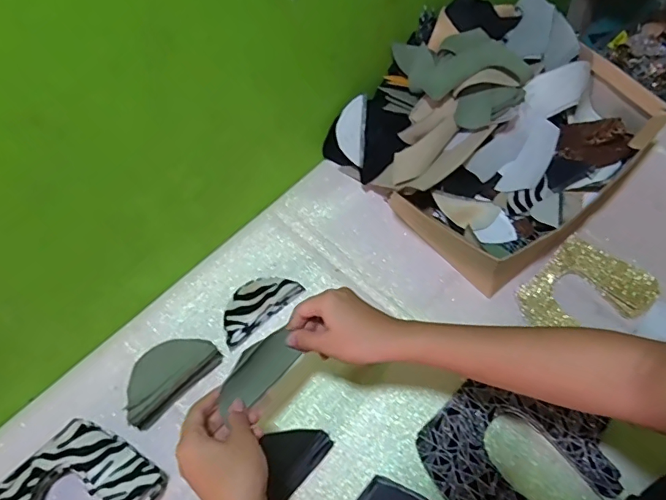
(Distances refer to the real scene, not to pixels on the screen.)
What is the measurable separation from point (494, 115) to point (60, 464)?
64.5 centimetres

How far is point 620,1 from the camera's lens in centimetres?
105.4

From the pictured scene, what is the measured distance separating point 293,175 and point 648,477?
0.588 metres

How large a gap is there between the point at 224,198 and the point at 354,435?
0.345 meters

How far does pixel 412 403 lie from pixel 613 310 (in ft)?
0.923

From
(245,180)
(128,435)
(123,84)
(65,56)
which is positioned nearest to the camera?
(65,56)

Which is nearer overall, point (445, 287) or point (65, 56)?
point (65, 56)

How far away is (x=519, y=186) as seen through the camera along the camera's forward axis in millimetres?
687

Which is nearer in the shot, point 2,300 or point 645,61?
point 2,300

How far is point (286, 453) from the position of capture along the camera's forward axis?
1.760 ft

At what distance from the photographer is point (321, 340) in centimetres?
45.2

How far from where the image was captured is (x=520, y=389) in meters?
0.401

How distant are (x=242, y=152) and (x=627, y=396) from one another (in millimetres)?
519

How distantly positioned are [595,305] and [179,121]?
1.798 ft

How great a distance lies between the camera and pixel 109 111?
0.513 metres

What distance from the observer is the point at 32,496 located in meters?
0.556

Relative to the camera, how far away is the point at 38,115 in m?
0.467

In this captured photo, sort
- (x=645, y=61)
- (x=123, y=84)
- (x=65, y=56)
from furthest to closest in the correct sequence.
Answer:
(x=645, y=61)
(x=123, y=84)
(x=65, y=56)

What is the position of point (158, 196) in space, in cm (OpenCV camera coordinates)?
(-19.5, -6.1, 60.0)

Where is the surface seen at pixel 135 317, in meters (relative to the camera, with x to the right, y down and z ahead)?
(-0.255, 0.090, 0.686)

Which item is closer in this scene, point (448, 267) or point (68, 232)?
point (68, 232)

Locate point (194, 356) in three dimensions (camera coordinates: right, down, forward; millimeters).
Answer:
(-160, 128, 605)

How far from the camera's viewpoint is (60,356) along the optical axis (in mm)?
636
